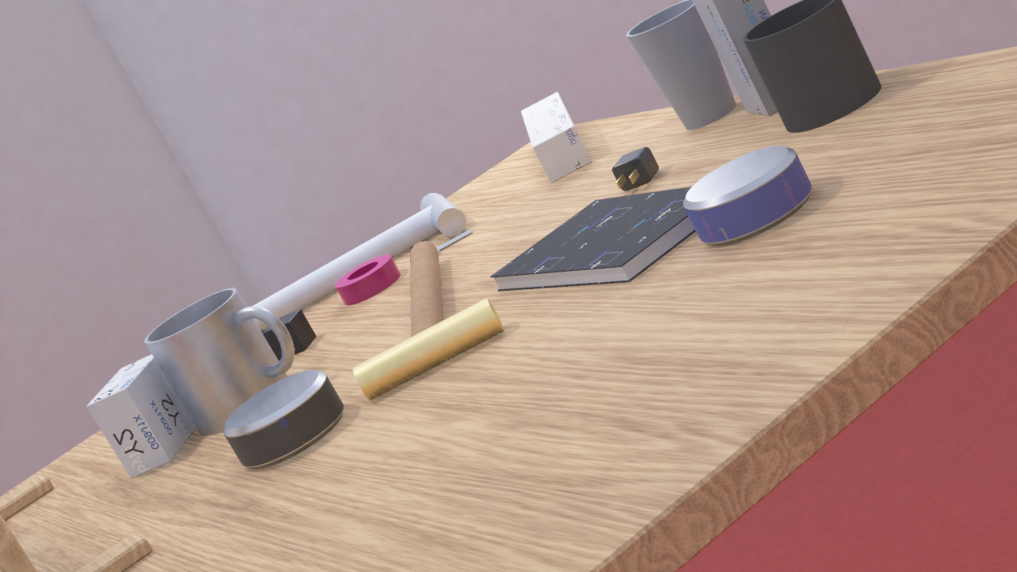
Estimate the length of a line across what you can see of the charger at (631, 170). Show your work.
Actual span ≈ 3.6 cm
Opposite edges: (615, 177), (656, 161)
Span in pixels = √((656 - 615)² + (177 - 161)²) = 44 px
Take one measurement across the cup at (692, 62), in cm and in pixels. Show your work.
Actual span ≈ 5.8 cm
Opposite edges: (656, 81), (716, 51)
Span in pixels = √((716 - 656)² + (81 - 51)²) = 67 px
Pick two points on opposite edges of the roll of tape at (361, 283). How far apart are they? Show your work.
Actual span ≈ 5.7 cm
Opposite edges: (340, 295), (395, 264)
Span in pixels = √((395 - 340)² + (295 - 264)²) = 63 px
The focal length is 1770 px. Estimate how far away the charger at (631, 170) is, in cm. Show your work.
Depth = focal length × actual span / span in pixels = 1770 × 3.6 / 44 = 144.8 cm
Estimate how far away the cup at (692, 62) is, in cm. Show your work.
Depth = focal length × actual span / span in pixels = 1770 × 5.8 / 67 = 153.2 cm
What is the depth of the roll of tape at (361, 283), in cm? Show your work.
Depth = focal length × actual span / span in pixels = 1770 × 5.7 / 63 = 160.1 cm
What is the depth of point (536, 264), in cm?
134.6
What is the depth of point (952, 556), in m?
2.494
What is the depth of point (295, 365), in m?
1.490
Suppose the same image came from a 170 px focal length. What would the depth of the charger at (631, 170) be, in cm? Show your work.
Depth = focal length × actual span / span in pixels = 170 × 3.6 / 44 = 13.9 cm
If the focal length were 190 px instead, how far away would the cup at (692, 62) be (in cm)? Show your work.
Depth = focal length × actual span / span in pixels = 190 × 5.8 / 67 = 16.4 cm
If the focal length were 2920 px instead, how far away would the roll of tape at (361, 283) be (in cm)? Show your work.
Depth = focal length × actual span / span in pixels = 2920 × 5.7 / 63 = 264.2 cm
